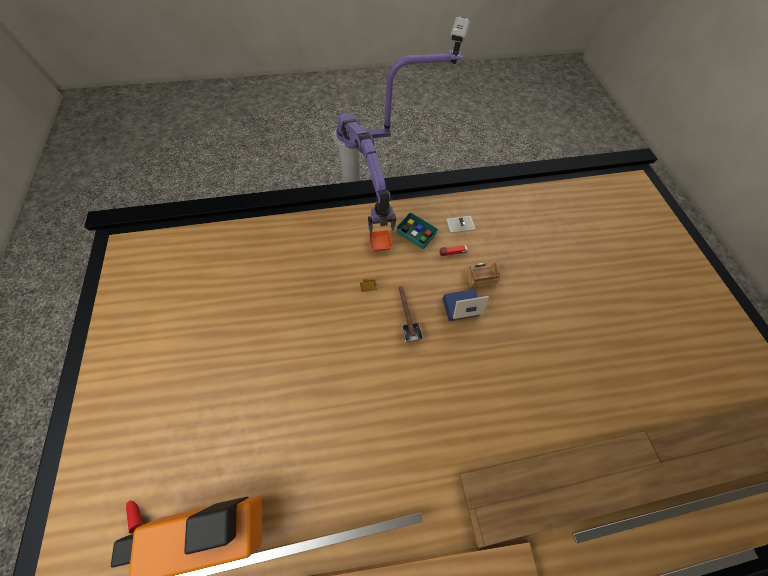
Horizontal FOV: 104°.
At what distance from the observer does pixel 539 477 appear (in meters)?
1.127

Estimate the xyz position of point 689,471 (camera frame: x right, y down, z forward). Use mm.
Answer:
(1167, 701, 1156)

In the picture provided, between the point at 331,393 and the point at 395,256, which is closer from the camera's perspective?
the point at 331,393

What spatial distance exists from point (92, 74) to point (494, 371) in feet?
15.469

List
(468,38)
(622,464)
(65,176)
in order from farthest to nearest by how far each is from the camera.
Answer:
(468,38) → (65,176) → (622,464)

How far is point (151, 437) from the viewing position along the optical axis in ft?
3.808

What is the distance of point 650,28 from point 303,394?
4.606 meters

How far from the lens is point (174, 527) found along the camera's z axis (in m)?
0.909

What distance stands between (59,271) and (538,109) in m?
4.745

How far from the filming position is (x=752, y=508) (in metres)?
1.143

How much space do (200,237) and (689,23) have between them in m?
4.380

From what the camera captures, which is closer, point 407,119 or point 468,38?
point 407,119

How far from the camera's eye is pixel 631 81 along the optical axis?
3.278m

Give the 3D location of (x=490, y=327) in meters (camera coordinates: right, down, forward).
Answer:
(0.493, 0.183, 1.402)

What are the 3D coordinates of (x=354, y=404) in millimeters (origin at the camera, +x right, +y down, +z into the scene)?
(-121, 477, 1239)

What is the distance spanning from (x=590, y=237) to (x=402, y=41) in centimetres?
318.4

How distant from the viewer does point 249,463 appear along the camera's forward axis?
113.8 centimetres

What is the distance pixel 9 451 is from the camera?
6.020 ft

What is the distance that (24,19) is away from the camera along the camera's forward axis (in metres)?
2.685

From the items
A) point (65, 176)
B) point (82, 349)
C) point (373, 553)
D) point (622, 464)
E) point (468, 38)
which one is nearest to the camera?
point (373, 553)

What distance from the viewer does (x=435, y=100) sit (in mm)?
3376

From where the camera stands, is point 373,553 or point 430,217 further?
point 430,217

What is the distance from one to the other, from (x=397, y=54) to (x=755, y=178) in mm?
3536
